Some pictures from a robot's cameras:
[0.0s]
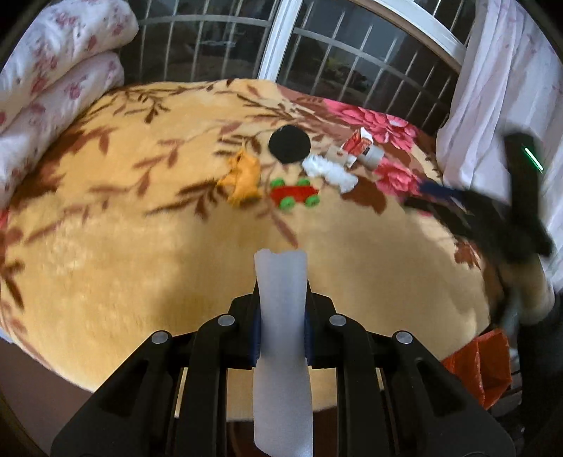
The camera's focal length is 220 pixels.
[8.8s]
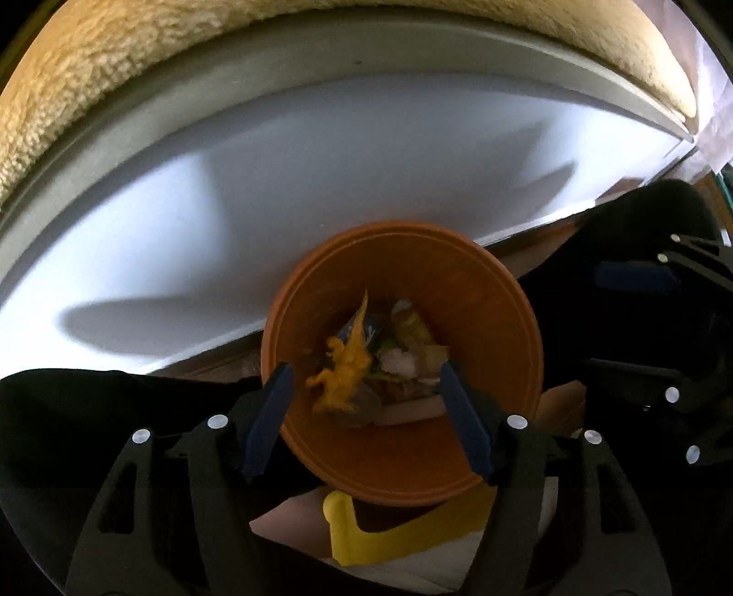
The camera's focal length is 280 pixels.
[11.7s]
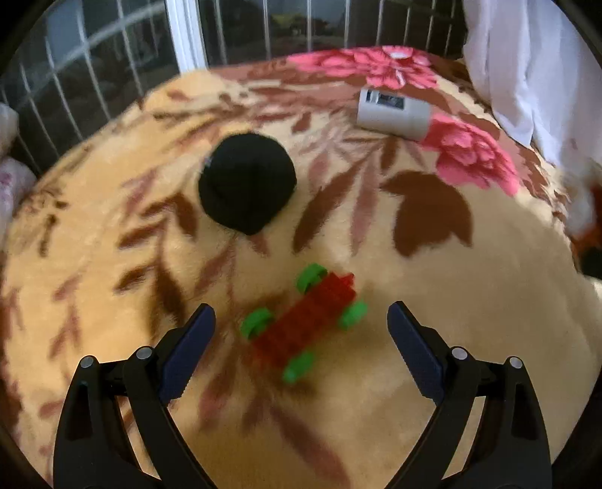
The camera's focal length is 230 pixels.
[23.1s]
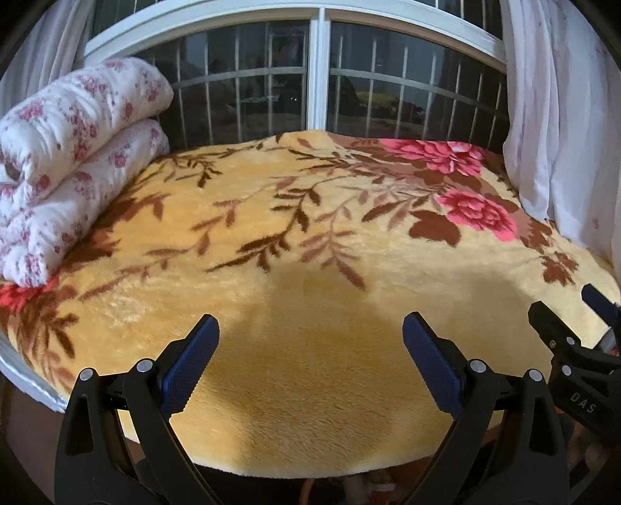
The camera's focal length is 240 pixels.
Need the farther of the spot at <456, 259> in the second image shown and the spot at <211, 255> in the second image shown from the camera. spot at <456, 259> in the second image shown
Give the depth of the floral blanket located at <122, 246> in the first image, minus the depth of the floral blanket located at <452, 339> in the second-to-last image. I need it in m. 0.043
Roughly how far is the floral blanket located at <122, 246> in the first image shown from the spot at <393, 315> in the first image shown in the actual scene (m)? 0.265
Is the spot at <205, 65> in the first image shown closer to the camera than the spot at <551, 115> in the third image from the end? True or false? False
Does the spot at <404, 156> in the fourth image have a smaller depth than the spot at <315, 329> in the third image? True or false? False
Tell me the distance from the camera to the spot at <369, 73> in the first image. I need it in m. 0.606
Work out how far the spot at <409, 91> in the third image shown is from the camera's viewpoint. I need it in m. 0.308
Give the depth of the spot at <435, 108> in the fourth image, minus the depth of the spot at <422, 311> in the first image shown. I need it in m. 0.461
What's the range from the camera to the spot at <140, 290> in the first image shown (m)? 0.137
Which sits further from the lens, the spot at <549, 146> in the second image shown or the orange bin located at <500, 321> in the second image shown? orange bin located at <500, 321> in the second image shown
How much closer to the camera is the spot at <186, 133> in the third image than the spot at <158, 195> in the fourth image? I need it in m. 0.132
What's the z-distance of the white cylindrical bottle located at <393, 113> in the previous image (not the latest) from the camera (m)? 0.193
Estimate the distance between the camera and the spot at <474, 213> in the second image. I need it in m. 0.300
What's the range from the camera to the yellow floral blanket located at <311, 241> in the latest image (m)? 0.295
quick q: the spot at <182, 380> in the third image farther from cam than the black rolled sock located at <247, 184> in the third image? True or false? False
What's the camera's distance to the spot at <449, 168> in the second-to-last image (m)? 0.201
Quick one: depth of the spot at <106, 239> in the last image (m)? 0.278
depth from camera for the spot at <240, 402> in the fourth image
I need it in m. 0.131
